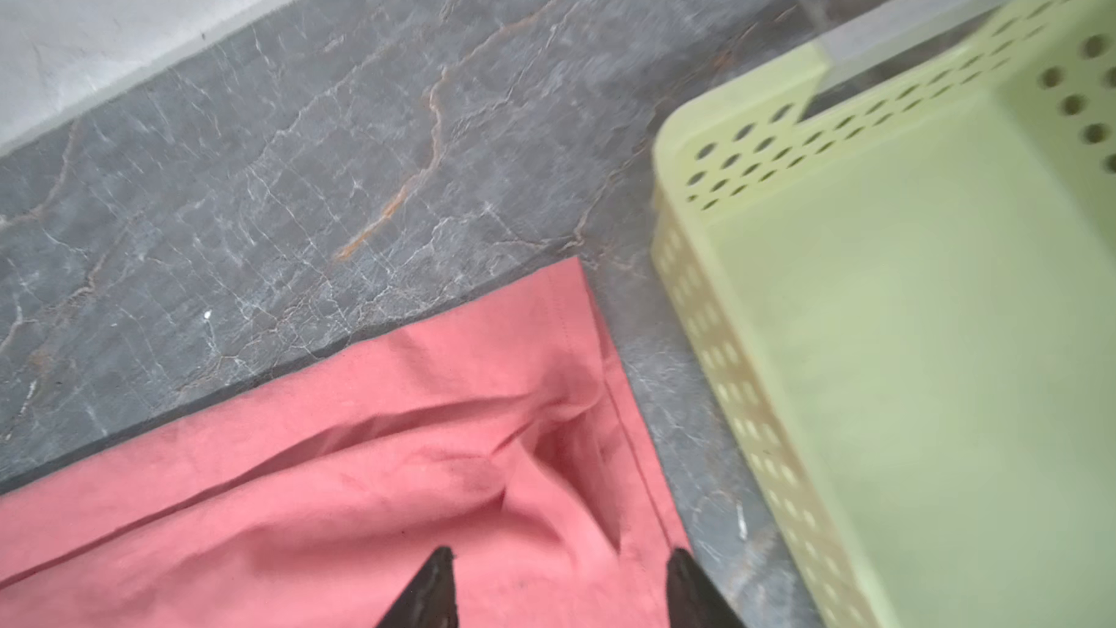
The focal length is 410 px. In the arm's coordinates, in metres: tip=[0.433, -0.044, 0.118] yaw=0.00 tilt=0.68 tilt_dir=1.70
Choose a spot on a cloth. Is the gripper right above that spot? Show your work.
Cloth: at (209, 557)
Going straight down, the gripper lands at: (580, 490)
Offset right in the image ≈ -0.191 m
Offset up in the image ≈ -0.032 m
Image right, in the arm's axes = (cos(yaw), sin(yaw)) = (cos(0.00), sin(0.00)) = (1.000, 0.000)
Image up, in the arm's axes = (-sin(yaw), cos(yaw)) = (0.000, 1.000)
Move = offset right × image right + offset up × image up = -0.191 × (1.000, 0.000) + (-0.032) × (0.000, 1.000) = (-0.191, -0.032) m
Goal = tip + move = (0.433, -0.044) + (-0.191, -0.032) = (0.242, -0.076) m
Length of the move = √((-0.191)² + (-0.032)²) = 0.194 m
Lined up (within 0.02 m)? 0.194 ≥ 0.02, so no
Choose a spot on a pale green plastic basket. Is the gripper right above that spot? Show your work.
Pale green plastic basket: at (914, 255)
Going straight down, the gripper lands at: (580, 490)
Offset right in the image ≈ 0.162 m
Offset up in the image ≈ 0.102 m
Image right, in the arm's axes = (cos(yaw), sin(yaw)) = (cos(0.00), sin(0.00)) = (1.000, 0.000)
Image up, in the arm's axes = (-sin(yaw), cos(yaw)) = (0.000, 1.000)
Move = offset right × image right + offset up × image up = 0.162 × (1.000, 0.000) + 0.102 × (0.000, 1.000) = (0.162, 0.102) m
Goal = tip + move = (0.433, -0.044) + (0.162, 0.102) = (0.595, 0.058) m
Length of the move = √(0.162² + 0.102²) = 0.191 m
Lined up (within 0.02 m)? 0.191 ≥ 0.02, so no
